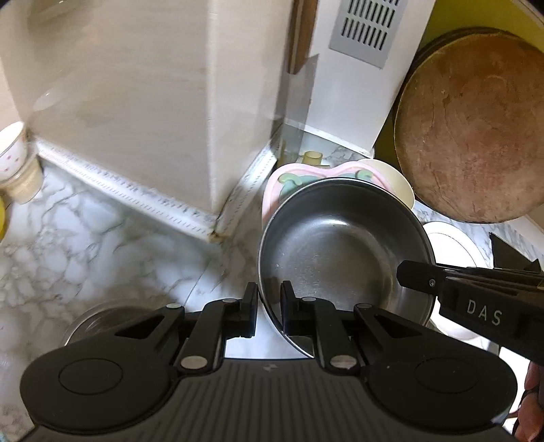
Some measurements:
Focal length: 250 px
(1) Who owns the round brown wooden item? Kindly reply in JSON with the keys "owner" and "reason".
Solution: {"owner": null, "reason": "The owner cannot be determined from the photograph."}
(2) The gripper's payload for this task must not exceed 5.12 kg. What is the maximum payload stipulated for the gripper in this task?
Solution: The maximum payload stipulated is 5.12 kg.
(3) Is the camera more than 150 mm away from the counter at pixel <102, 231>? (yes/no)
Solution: yes
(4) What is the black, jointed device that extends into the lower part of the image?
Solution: A robotic gripper.
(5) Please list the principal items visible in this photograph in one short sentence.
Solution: The photograph shows metal bowls, a round wooden item, pale dishes, a marble-patterned surface, light-coloured panels and a black gripper.
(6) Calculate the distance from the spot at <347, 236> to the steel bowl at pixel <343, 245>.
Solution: about 7 mm
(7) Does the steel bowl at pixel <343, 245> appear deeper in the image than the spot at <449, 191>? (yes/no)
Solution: no
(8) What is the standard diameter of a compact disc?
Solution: A standard compact disc is 120 millimetres in diameter.
